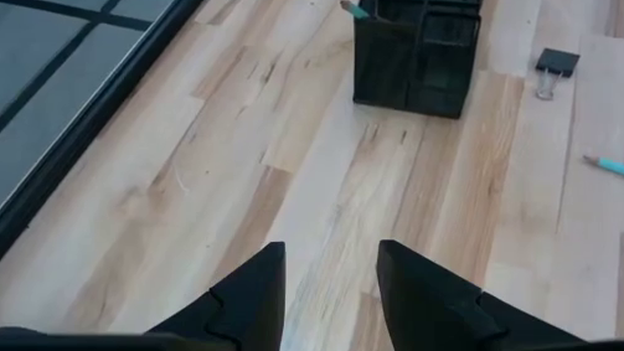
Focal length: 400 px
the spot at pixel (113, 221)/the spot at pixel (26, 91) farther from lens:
The spot at pixel (26, 91).
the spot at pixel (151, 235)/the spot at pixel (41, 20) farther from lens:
The spot at pixel (41, 20).
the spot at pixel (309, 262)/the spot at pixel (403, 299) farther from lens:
The spot at pixel (309, 262).
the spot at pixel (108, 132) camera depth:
0.430 m.
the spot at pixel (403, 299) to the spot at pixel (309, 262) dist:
0.247 m.
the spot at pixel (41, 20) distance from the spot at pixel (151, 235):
2.307 m.
